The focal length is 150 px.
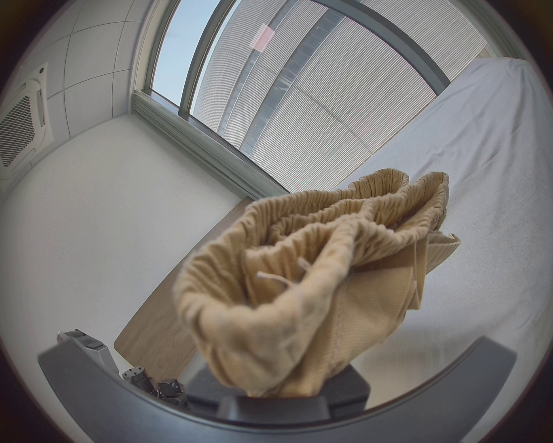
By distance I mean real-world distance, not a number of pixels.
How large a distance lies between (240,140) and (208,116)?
1.435 ft

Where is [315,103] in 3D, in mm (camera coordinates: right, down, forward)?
(267, -796, 827)

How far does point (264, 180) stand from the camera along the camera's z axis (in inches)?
48.20

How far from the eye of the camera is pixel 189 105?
1157 millimetres

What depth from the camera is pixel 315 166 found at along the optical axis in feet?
3.60

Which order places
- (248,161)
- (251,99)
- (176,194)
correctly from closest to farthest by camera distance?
1. (251,99)
2. (176,194)
3. (248,161)

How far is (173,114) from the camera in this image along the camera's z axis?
3.600 ft

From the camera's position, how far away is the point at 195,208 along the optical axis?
1134mm

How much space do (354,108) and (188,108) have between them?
1.54 metres

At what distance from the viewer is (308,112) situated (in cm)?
88.1

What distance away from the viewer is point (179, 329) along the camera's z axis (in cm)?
62.1

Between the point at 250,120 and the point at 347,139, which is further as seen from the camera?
the point at 250,120

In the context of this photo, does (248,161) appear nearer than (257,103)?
No

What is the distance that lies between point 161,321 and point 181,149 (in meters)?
1.53

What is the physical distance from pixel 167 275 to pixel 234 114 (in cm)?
131.8

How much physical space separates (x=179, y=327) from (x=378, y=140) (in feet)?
5.47

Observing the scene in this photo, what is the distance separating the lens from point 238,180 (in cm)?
127.7

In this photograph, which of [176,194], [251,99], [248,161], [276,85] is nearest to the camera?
[276,85]

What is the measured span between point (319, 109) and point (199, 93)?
1.14 metres

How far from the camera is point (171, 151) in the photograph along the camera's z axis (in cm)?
128.0

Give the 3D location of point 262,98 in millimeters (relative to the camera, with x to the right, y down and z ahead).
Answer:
(-100, -928, 927)

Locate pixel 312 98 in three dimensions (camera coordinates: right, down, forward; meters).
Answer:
(0.242, -0.829, 0.814)
